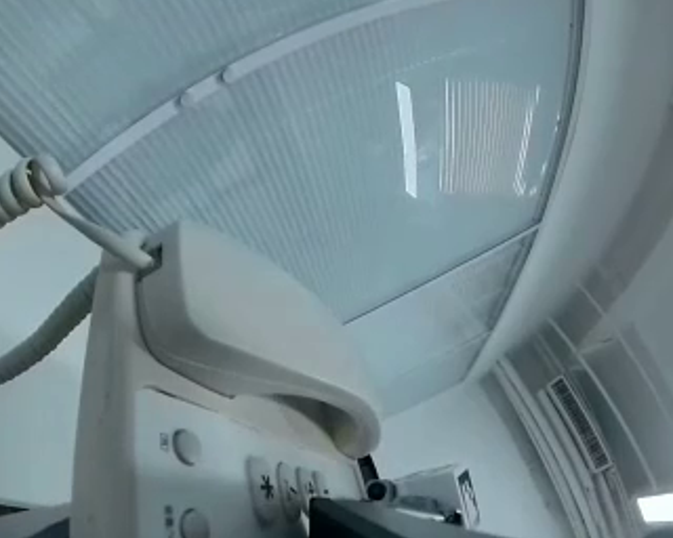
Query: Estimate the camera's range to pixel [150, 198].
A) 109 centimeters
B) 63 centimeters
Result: B
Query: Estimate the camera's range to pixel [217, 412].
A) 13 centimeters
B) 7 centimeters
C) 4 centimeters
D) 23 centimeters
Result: B
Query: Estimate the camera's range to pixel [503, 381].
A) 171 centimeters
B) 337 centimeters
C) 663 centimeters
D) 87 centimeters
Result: B
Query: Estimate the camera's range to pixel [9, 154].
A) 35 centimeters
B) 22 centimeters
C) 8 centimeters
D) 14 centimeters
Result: A
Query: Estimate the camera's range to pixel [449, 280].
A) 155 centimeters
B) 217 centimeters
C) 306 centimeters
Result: A
